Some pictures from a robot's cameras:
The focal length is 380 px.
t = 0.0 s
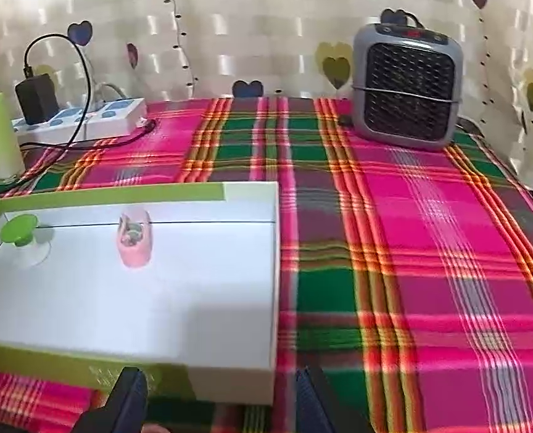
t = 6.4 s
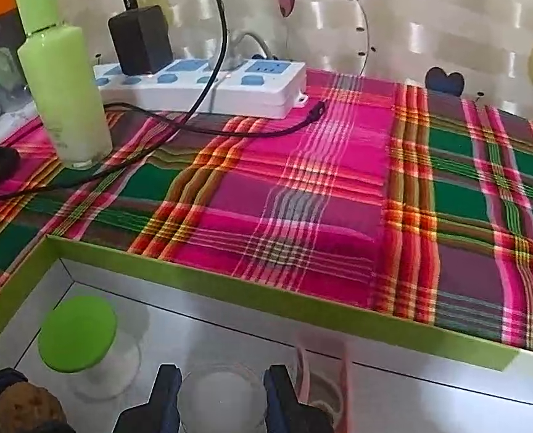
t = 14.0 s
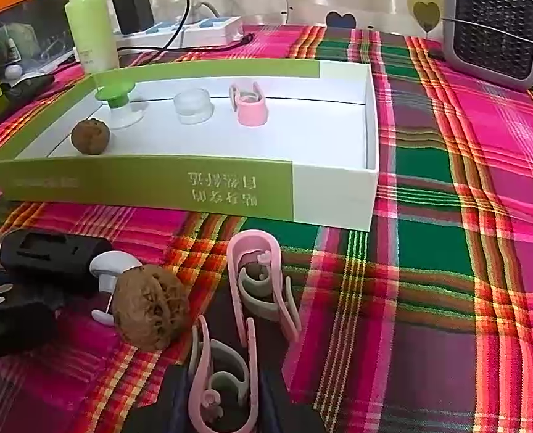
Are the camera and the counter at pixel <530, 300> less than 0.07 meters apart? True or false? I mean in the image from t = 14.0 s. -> False
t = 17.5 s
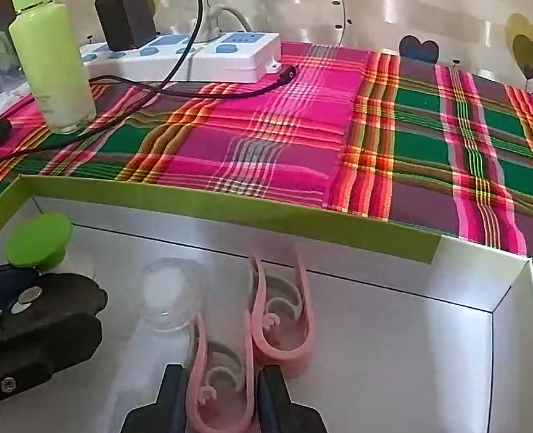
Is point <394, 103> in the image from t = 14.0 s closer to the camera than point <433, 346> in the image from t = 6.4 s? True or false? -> False
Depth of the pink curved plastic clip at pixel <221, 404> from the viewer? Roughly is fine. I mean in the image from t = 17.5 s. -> 0.10 meters
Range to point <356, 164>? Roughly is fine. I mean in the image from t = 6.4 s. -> 0.25 meters
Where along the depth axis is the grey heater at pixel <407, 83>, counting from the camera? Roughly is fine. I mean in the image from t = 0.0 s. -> 0.35 meters
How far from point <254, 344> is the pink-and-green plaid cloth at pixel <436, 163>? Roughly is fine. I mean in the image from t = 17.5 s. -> 0.17 meters
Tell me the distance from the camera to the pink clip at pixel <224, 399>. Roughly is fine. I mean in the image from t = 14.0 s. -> 0.11 meters
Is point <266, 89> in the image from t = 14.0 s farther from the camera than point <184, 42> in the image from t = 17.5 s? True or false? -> False
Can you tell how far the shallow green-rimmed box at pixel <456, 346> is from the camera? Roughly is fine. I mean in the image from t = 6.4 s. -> 0.11 meters
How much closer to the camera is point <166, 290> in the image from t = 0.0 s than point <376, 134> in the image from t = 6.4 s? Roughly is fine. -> 0.05 meters
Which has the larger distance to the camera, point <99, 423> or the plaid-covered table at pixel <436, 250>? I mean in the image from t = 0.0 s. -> The plaid-covered table at pixel <436, 250>
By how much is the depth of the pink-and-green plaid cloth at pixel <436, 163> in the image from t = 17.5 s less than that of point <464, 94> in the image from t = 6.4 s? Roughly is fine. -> 0.13 meters
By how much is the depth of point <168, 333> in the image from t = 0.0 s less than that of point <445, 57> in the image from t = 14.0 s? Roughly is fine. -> 0.18 meters
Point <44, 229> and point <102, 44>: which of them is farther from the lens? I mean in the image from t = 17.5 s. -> Point <102, 44>
